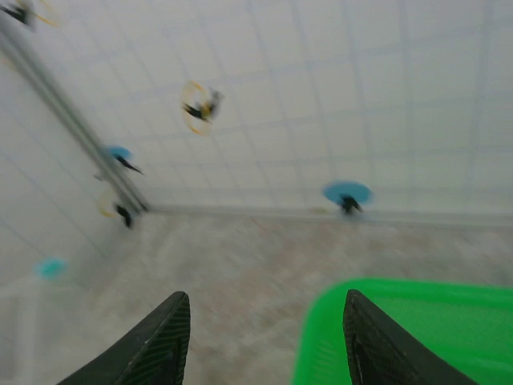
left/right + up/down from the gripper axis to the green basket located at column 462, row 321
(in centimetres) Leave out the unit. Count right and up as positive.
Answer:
[21.1, -19.4]
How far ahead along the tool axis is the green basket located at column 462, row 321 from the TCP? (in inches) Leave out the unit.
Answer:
6.7
